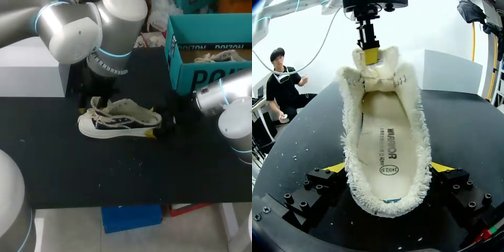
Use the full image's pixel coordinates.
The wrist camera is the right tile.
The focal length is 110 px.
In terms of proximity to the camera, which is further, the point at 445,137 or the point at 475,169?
the point at 445,137

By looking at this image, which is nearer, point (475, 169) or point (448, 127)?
point (475, 169)

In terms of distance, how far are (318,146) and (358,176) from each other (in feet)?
0.389

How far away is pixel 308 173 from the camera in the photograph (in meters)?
0.071

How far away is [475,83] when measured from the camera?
11.81 inches

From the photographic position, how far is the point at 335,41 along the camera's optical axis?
1.068 m

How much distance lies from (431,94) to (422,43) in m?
1.330

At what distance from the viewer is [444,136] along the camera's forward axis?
15.3 cm

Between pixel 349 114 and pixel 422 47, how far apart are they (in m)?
1.570

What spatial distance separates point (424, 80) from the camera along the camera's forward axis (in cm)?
32.4

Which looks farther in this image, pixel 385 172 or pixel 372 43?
pixel 372 43

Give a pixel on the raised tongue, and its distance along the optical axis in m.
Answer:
(376, 70), 0.161 m

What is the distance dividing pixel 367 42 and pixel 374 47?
13 millimetres

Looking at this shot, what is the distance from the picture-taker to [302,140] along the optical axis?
17.1 centimetres

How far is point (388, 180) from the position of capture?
0.278ft

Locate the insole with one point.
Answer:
[383, 152]

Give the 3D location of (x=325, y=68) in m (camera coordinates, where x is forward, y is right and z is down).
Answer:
(1.300, -0.770, -0.804)

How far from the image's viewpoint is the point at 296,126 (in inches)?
8.29

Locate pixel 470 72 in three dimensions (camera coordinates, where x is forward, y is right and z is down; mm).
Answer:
(279, 352, -209)
